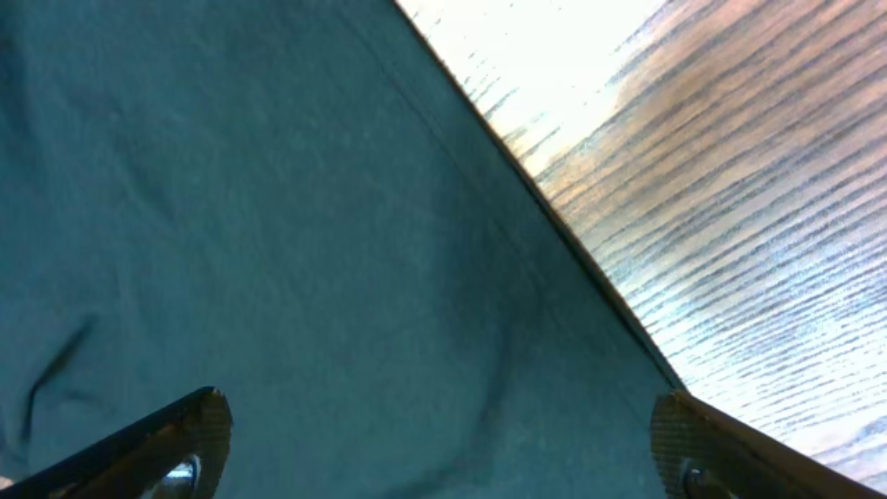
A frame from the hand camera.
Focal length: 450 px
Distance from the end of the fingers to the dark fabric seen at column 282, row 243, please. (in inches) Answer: About 5.6 in from the dark fabric.
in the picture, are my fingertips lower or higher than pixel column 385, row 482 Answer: The fingertips are higher in the picture.
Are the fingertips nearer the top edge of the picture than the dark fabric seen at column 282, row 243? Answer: No.
